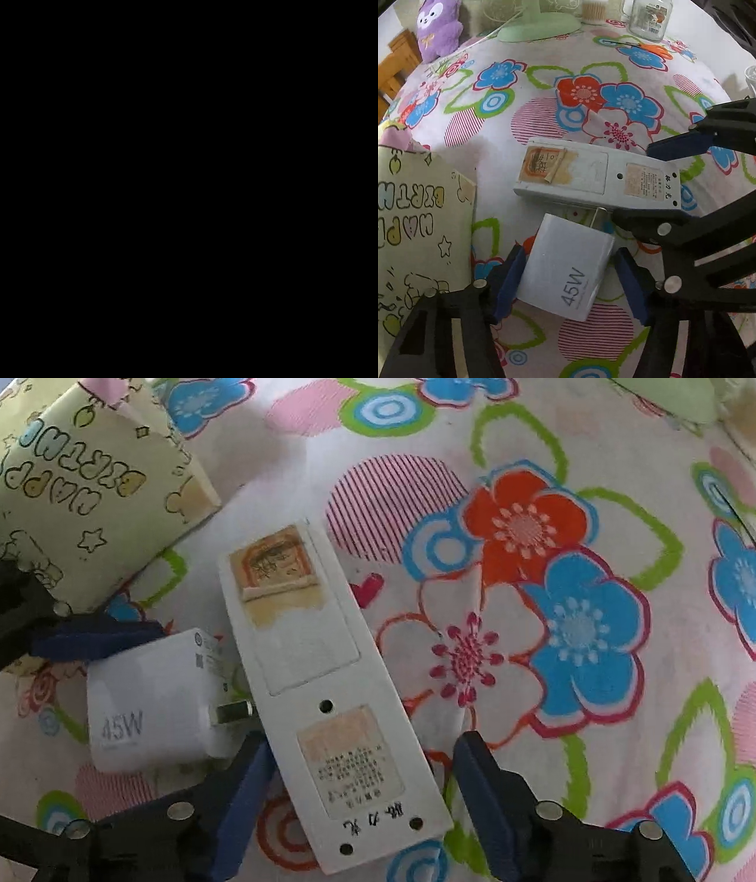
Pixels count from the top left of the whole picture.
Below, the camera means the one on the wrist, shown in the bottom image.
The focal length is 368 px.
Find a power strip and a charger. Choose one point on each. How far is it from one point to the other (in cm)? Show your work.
Power strip: at (330, 689), depth ≈ 11.3 cm
Charger: at (157, 707), depth ≈ 11.3 cm
Gap in the image plane ≈ 6.2 cm
Depth gap = 11.3 - 11.3 = 0.0 cm
Total distance = sqrt(gap in the image plane^2 + depth gap^2) = sqrt(6.2^2 + 0.0^2) = 6.2 cm
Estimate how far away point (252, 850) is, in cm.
11.9
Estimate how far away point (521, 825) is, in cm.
7.1
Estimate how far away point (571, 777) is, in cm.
11.4
